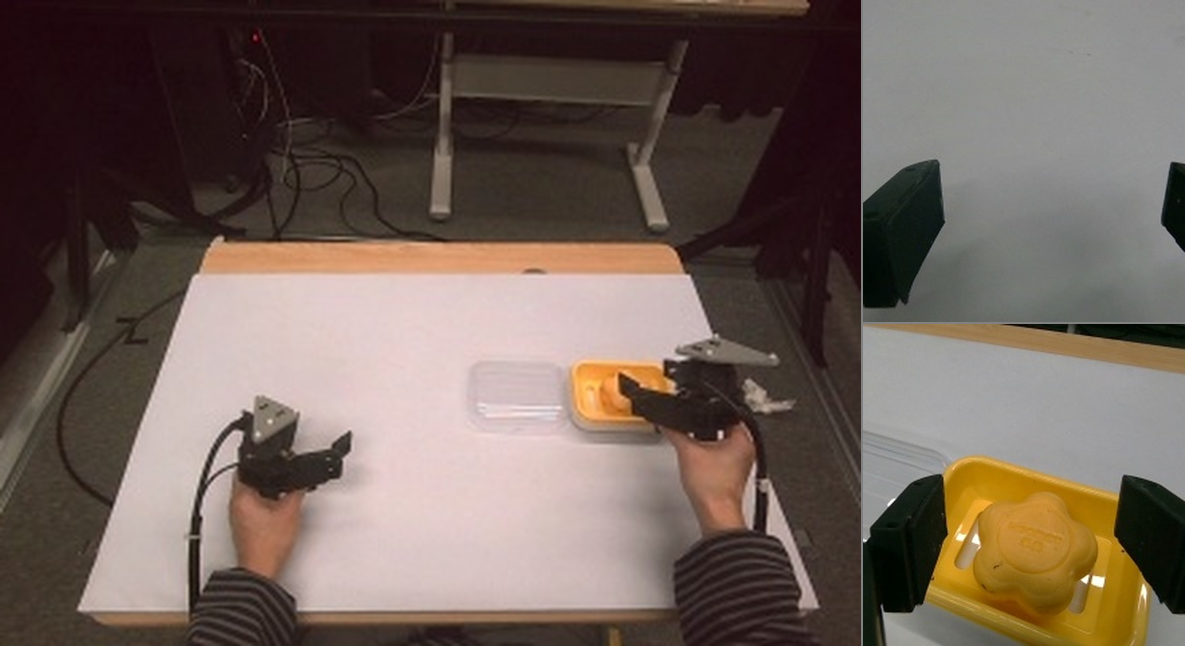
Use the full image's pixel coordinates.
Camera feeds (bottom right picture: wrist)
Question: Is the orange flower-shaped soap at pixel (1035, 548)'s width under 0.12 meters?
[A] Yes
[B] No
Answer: A

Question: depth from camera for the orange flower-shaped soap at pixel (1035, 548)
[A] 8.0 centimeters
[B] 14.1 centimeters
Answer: B

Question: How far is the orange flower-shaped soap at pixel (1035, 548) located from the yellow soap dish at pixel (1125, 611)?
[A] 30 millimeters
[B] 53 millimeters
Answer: B

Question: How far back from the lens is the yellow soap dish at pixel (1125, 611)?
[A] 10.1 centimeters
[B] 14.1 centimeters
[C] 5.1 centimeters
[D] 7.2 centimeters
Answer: B

